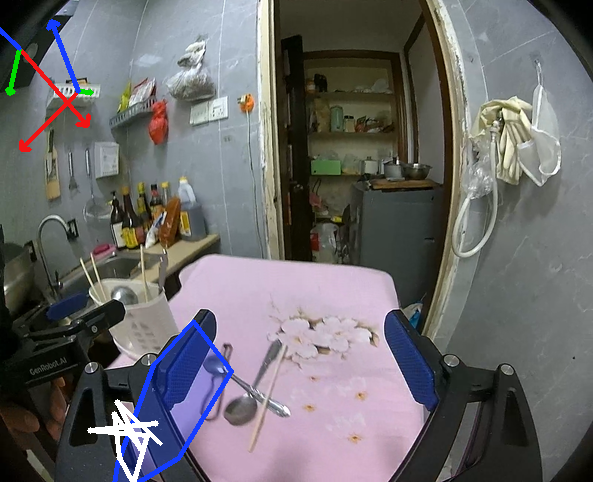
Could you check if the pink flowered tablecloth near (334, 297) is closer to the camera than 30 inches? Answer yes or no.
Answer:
yes
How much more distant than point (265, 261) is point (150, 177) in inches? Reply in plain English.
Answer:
Just about 11.4 inches.
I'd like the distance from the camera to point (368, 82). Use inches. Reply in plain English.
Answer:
Its depth is about 62.6 inches.
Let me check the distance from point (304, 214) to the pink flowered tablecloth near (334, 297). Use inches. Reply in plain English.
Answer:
approx 46.8 inches
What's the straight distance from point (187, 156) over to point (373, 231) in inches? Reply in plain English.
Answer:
Roughly 37.3 inches.
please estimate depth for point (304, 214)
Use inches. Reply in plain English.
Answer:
I'd say 63.3 inches.
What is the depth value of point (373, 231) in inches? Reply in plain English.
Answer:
44.5 inches from the camera.
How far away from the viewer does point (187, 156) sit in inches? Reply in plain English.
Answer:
31.4 inches, roughly.
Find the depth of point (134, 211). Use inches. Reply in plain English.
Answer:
32.8 inches.
